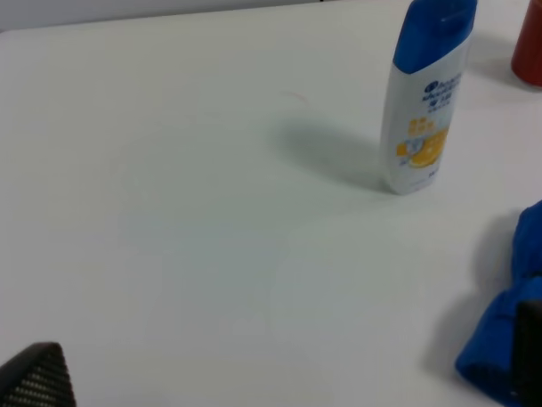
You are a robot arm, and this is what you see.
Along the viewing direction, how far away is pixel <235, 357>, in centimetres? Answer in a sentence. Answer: Pixel <235, 357> lies at roughly 39.2 cm from the camera.
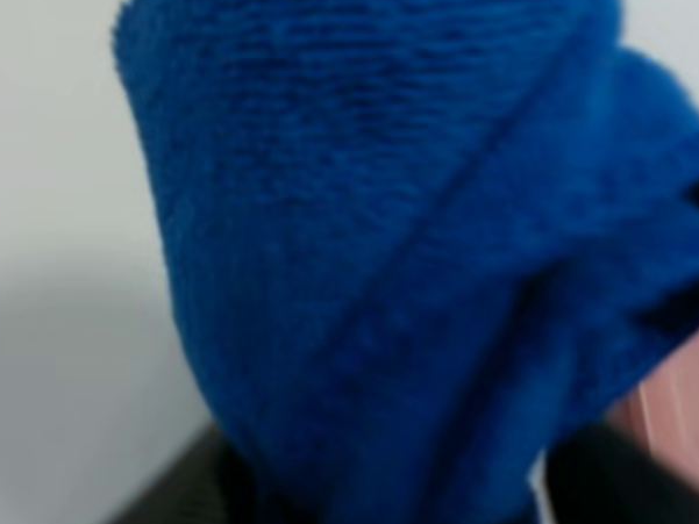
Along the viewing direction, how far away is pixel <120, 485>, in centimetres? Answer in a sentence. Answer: Pixel <120, 485> lies at roughly 18.4 cm from the camera.
